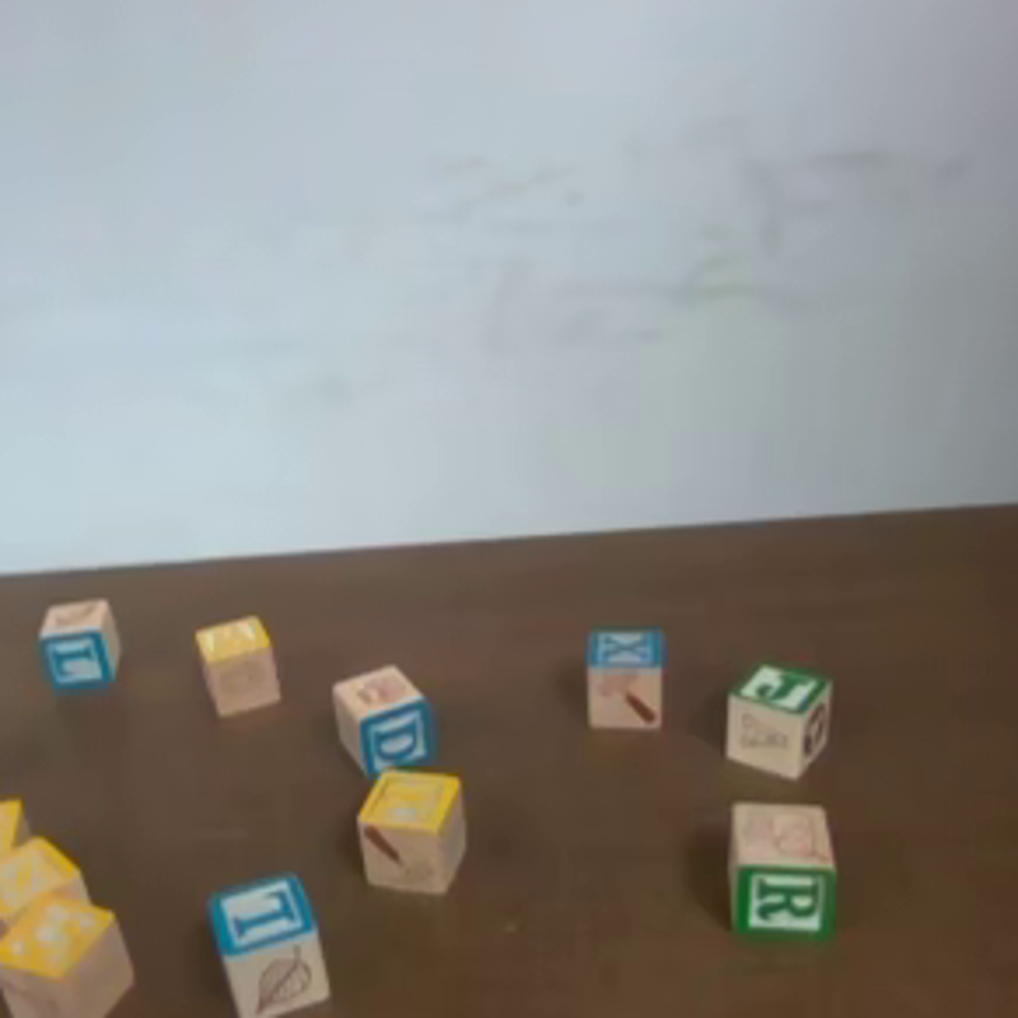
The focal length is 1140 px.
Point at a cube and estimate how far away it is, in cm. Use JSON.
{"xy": [264, 921], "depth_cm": 36.5}
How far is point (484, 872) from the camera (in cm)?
41.9
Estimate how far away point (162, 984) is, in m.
0.386
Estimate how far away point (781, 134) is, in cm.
54.7
